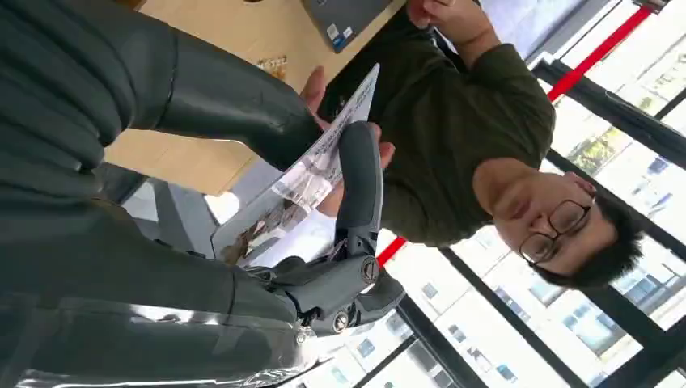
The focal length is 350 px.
distance camera the spot at pixel <290, 64>
[a] 0.568 metres
[b] 0.917 metres
[c] 0.352 metres
Answer: [a]
I'd like to know which is nearer the camera: the spot at pixel <409, 361> or the spot at pixel <129, 162>.
[a] the spot at pixel <129, 162>
[b] the spot at pixel <409, 361>
Answer: [a]
I need the actual distance from the spot at pixel <409, 361> to the spot at pixel <534, 136>, not the on-screen one.
[a] 2.705 metres
[b] 1.704 metres
[c] 4.294 metres
Answer: [a]
Along the viewing direction, how far away is the spot at pixel <385, 88>?
[a] 0.856 metres
[b] 0.567 metres
[c] 1.952 metres
[d] 1.293 metres
Answer: [a]
What's the camera depth reading for the spot at pixel <535, 106>?
[a] 0.745 metres
[b] 1.302 metres
Answer: [a]
For the spot at pixel <534, 136> and the spot at pixel <586, 365>, whose distance to the camera is larger?
[a] the spot at pixel <586, 365>
[b] the spot at pixel <534, 136>
Answer: [a]
How far is the spot at pixel <290, 64> from the spot at pixel <535, 106>?
[a] 0.529 metres
[b] 0.872 metres
Answer: [a]
